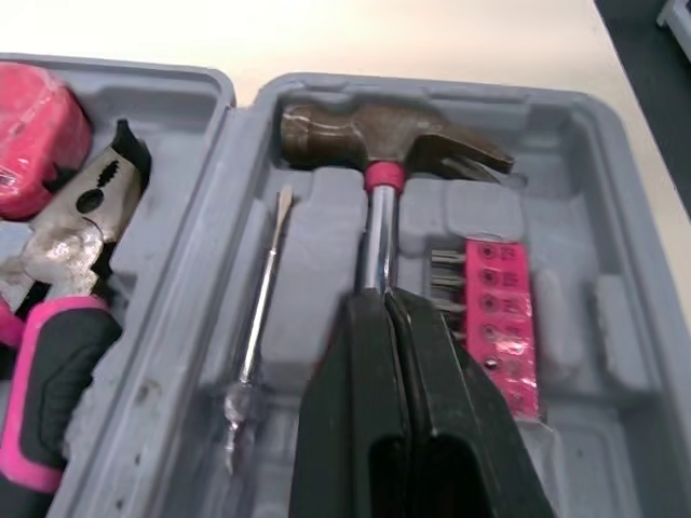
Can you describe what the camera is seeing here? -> An open grey plastic tool case lies on a pale tabletop, with a hammer, a thin screwdriver and a pink holder of bits in one half. The other half holds pliers and other pink and black items. Dark gripper fingers reach in from the bottom of the view, over the hammer's handle.
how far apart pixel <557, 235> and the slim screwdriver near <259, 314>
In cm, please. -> Looks like 8.8 cm.
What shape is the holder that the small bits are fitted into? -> It is a long, narrow rectangular strip.
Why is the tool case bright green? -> The tool case is actually grey, not green.
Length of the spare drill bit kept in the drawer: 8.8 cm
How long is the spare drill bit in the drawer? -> 8.8 cm
